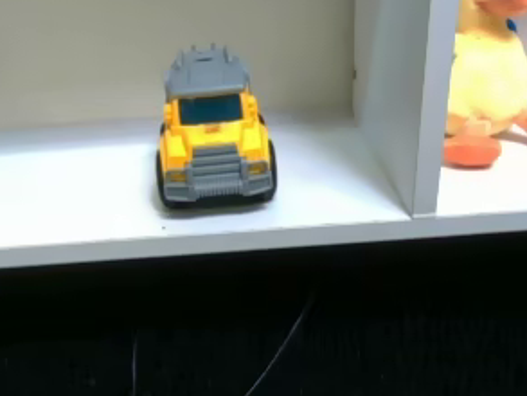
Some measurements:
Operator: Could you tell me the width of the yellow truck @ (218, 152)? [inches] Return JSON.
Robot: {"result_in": 2.3}
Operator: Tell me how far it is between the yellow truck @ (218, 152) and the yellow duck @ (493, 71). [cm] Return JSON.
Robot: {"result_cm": 17.0}
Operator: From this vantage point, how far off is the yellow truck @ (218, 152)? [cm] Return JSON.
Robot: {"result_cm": 29.9}
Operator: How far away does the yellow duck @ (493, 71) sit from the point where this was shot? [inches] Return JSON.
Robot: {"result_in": 13.2}
